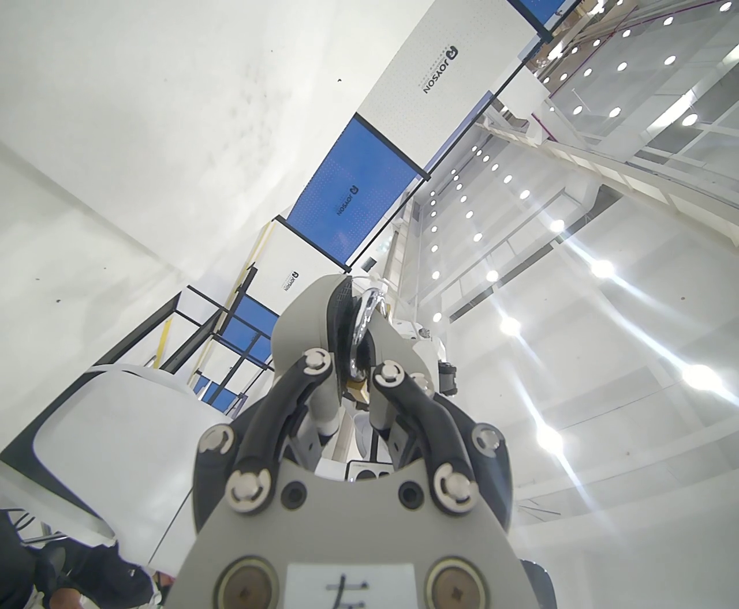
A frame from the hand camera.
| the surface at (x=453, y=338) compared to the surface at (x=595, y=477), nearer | The surface at (x=595, y=477) |
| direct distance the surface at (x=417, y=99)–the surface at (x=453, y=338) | 9.1 m |
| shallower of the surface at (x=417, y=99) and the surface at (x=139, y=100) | The surface at (x=139, y=100) |
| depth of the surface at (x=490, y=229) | 10.5 m |
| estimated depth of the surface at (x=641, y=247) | 6.9 m |
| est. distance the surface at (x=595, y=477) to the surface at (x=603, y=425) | 1.3 m |
